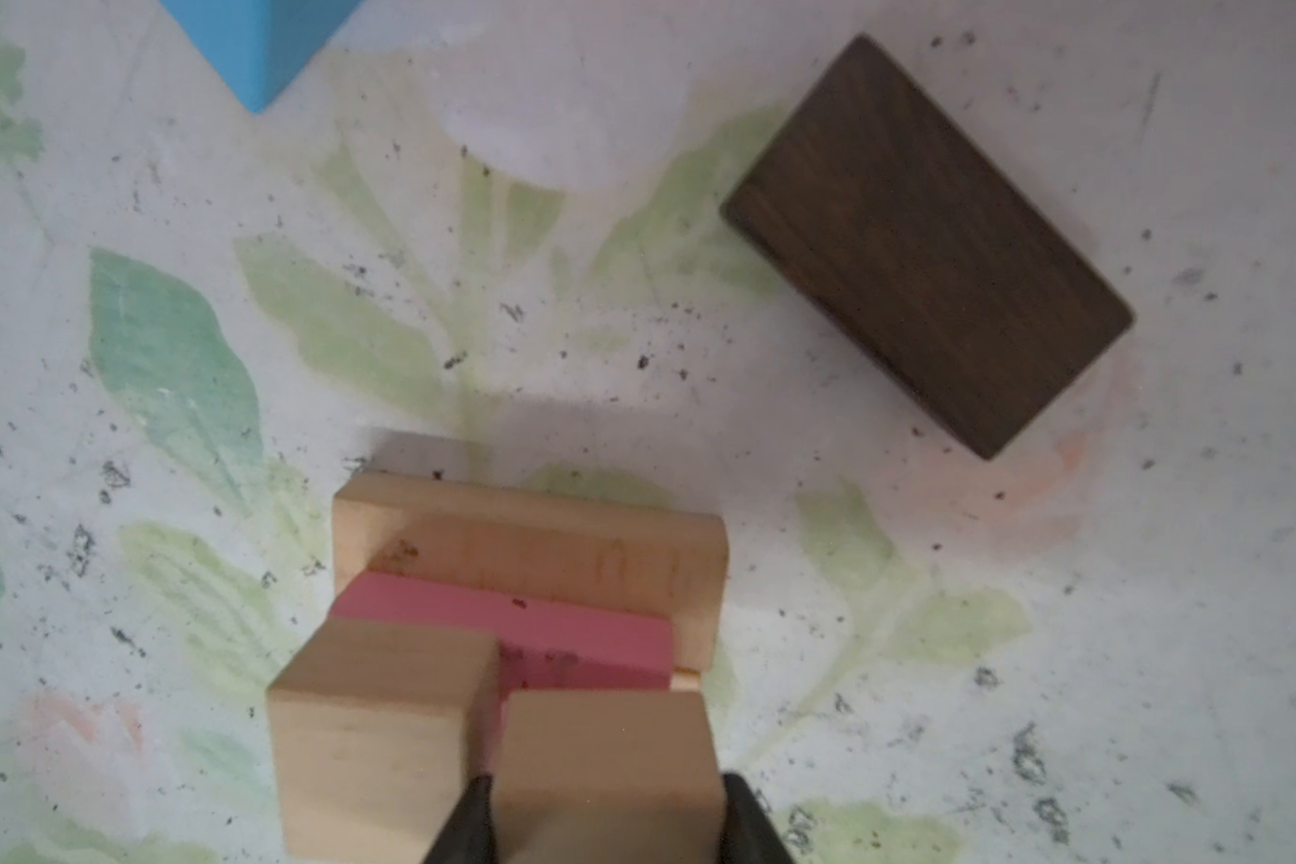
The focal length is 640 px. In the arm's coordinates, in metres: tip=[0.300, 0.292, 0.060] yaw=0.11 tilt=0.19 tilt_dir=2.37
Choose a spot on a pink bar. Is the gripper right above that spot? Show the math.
Pink bar: at (568, 648)
Where the gripper would land: (596, 814)
Gap right in the image ~ -0.008 m
Gap up in the image ~ 0.013 m
Image right, in the arm's axes = (cos(yaw), sin(yaw)) = (cos(0.11), sin(0.11)) = (0.994, 0.110)
Image up, in the arm's axes = (-sin(yaw), cos(yaw)) = (-0.110, 0.994)
Move = gap right * image right + gap up * image up = -0.008 * (0.994, 0.110) + 0.013 * (-0.110, 0.994) = (-0.009, 0.012) m
New position = tip + move = (0.300, 0.292) + (-0.009, 0.012) = (0.291, 0.304) m
Distance to move = sqrt((-0.009)**2 + 0.012**2) = 0.015 m
Lined up (within 0.02 m)? 0.015 < 0.02, so yes
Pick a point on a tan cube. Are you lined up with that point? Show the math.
Tan cube: at (385, 695)
Where the gripper would land: (596, 814)
Gap right in the image ~ -0.030 m
Gap up in the image ~ 0.017 m
Image right, in the arm's axes = (cos(yaw), sin(yaw)) = (cos(0.11), sin(0.11)) = (0.994, 0.110)
Image up, in the arm's axes = (-sin(yaw), cos(yaw)) = (-0.110, 0.994)
Move = gap right * image right + gap up * image up = -0.030 * (0.994, 0.110) + 0.017 * (-0.110, 0.994) = (-0.032, 0.014) m
New position = tip + move = (0.300, 0.292) + (-0.032, 0.014) = (0.268, 0.306) m
Distance to move = sqrt((-0.032)**2 + 0.014**2) = 0.035 m
Lined up (within 0.02 m)? 0.035 >= 0.02, so no
